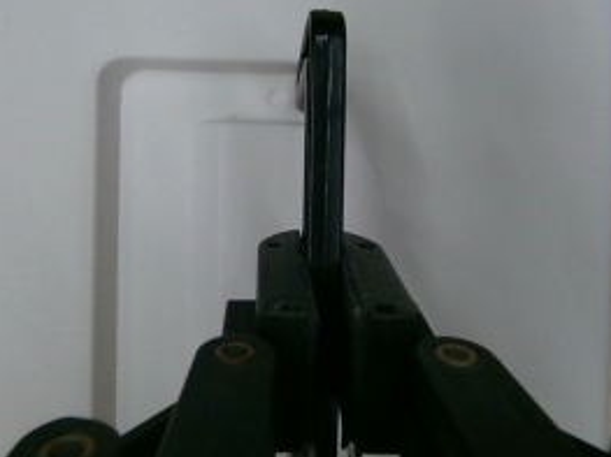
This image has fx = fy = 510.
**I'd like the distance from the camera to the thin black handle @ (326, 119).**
Somewhere near 89 millimetres.

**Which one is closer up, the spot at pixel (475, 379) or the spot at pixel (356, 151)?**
Closer: the spot at pixel (475, 379)

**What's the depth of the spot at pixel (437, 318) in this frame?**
158 millimetres.

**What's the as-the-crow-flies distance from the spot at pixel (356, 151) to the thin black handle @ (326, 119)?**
About 69 millimetres, straight-line.

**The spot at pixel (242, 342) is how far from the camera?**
Maybe 72 millimetres.

